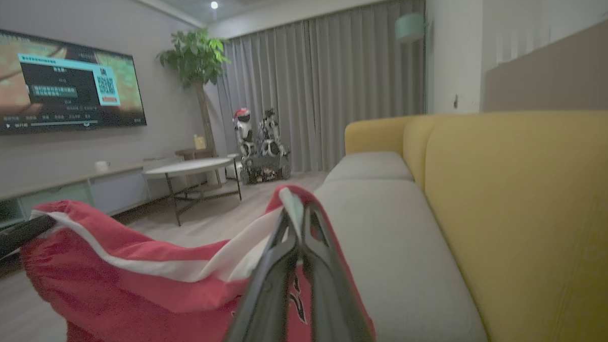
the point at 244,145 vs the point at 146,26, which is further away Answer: The point at 244,145
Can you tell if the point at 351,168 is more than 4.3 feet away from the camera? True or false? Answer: True
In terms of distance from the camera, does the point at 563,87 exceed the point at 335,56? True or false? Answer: False
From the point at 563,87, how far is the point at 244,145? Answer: 11.2 feet
